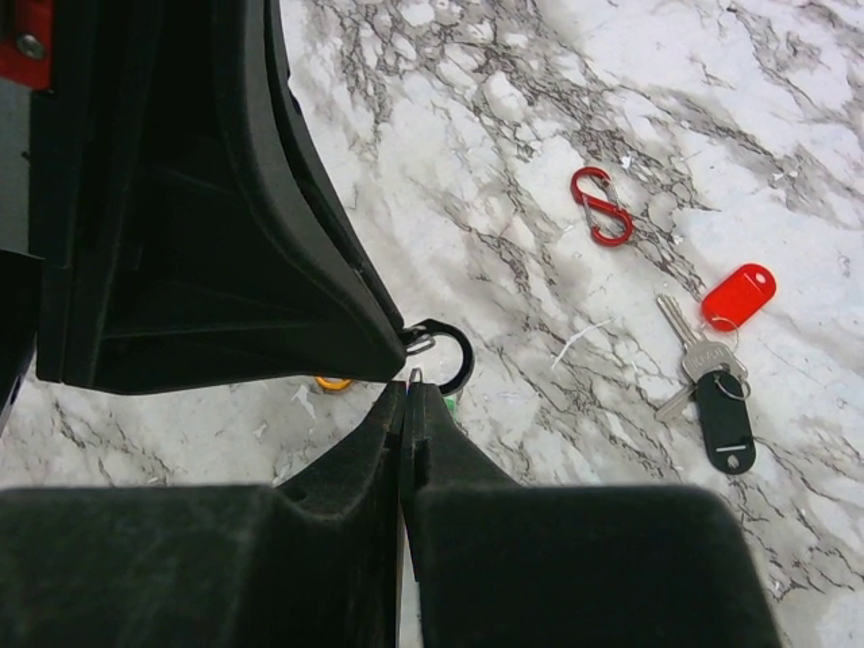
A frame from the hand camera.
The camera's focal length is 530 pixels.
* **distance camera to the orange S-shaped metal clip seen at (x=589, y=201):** 29.2 centimeters
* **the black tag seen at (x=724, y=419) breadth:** 2.3 centimeters
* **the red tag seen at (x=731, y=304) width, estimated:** 2.1 centimeters
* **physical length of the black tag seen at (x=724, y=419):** 4.8 centimeters
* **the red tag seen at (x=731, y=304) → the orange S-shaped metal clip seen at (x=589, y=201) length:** 9.0 centimeters
